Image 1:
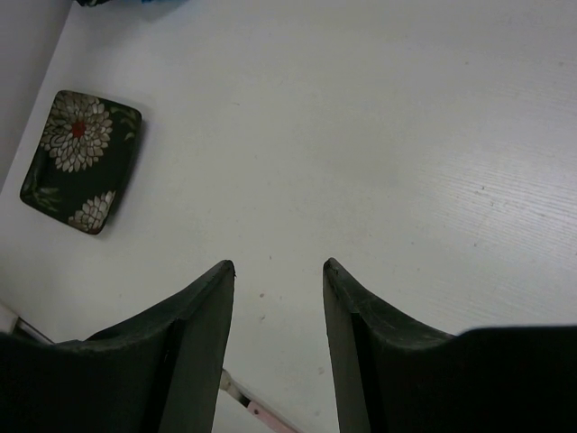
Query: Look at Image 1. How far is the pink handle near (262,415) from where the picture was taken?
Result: 40.8cm.
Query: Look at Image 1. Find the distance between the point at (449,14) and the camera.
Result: 39.2cm.
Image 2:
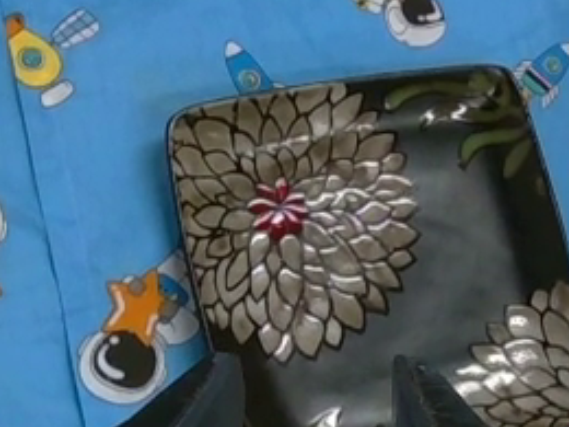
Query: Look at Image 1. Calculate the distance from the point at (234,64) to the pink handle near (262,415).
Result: 44.3cm.
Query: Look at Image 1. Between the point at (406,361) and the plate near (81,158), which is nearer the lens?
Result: The point at (406,361).
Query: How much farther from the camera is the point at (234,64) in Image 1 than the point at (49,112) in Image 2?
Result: 7.9cm.
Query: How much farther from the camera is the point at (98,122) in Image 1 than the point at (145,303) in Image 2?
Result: 14.8cm.
